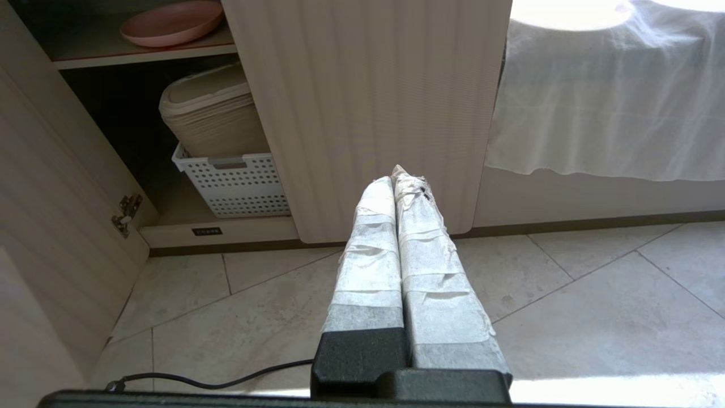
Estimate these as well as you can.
whether the surface at (689, 71) is farther from the viewer than the surface at (122, 327)
Format: JSON
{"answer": false}
Between the surface at (502, 273) and the surface at (216, 153), what's the distance? In mm, please. No need to be exact. Format: JSON
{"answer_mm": 690}
Are the camera and the surface at (216, 153) less than 300mm apart? Format: JSON
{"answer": false}
i need the depth for the surface at (90, 38)
In mm, please. No need to be exact. Format: JSON
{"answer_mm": 723}
What's the camera depth reading for the surface at (347, 97)? In mm, please. No need to be exact. Format: JSON
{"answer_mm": 609}
350mm — is the surface at (502, 273) closer than that to the camera? Format: JSON
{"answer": false}
I want to know how far the surface at (180, 123) is from the surface at (122, 327). In mm, please. No need to be exact. Format: JSON
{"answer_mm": 487}
Say whether the surface at (180, 123) is located less than 1300mm from the camera that shot this. Format: JSON
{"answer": true}
